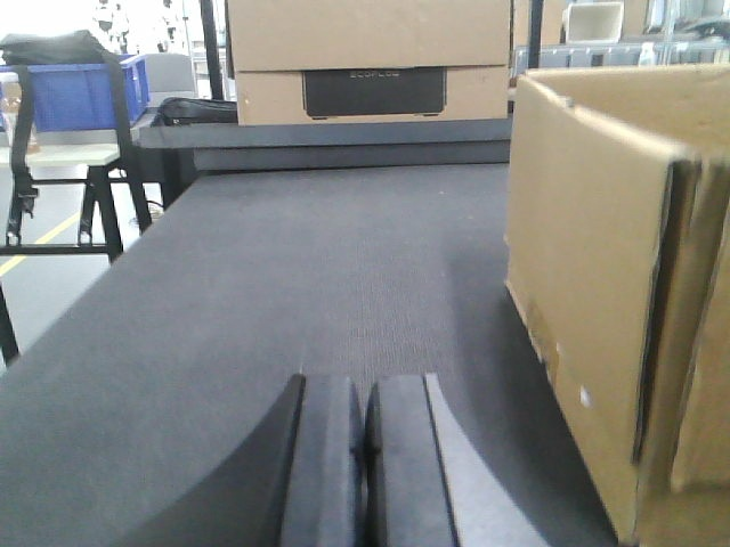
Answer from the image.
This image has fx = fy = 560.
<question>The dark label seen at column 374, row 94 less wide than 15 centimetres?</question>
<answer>yes</answer>
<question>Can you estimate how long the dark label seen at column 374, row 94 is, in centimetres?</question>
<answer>approximately 24.2 centimetres</answer>
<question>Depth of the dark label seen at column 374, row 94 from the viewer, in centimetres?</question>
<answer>approximately 97.1 centimetres</answer>
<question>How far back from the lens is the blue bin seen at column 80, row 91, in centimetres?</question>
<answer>approximately 143.8 centimetres</answer>
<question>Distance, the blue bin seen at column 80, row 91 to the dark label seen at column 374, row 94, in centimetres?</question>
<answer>approximately 87.4 centimetres</answer>
